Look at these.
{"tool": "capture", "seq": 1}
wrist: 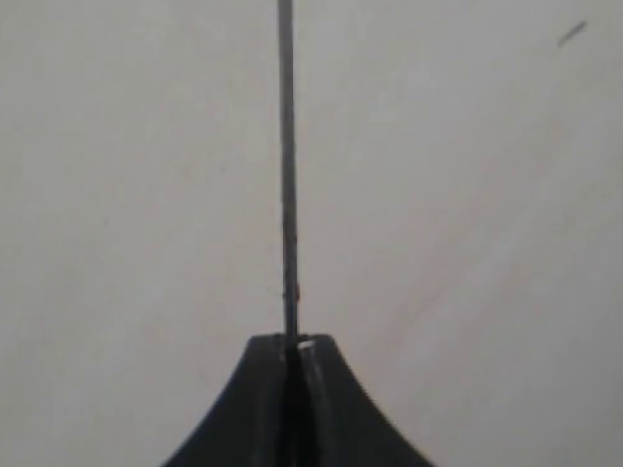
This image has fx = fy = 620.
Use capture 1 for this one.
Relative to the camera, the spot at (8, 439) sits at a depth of 11.0in.
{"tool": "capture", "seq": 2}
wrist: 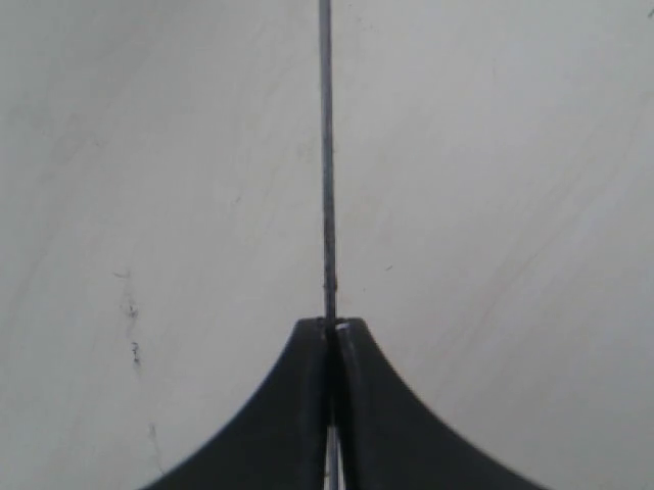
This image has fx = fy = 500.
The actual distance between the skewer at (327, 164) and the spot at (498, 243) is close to 3.5in.
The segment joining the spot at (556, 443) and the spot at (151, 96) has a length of 10.4in.
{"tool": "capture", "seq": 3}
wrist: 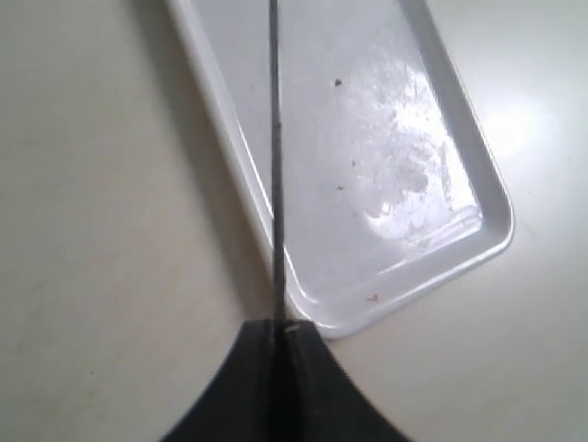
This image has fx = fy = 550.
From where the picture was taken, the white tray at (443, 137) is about 14.0in away.
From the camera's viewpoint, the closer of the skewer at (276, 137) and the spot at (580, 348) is the skewer at (276, 137).
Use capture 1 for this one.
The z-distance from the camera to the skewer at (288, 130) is 10.0in.
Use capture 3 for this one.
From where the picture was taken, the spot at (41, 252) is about 8.0in away.
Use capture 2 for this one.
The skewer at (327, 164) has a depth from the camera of 9.4in.
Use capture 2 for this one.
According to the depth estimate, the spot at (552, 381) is 9.8in from the camera.
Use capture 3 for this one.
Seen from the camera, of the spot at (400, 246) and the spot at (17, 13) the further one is the spot at (400, 246).
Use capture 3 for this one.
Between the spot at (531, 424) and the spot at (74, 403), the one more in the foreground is the spot at (74, 403).
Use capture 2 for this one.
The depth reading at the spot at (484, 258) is 9.4in.
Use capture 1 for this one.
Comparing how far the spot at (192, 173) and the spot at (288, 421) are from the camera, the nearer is the spot at (288, 421).
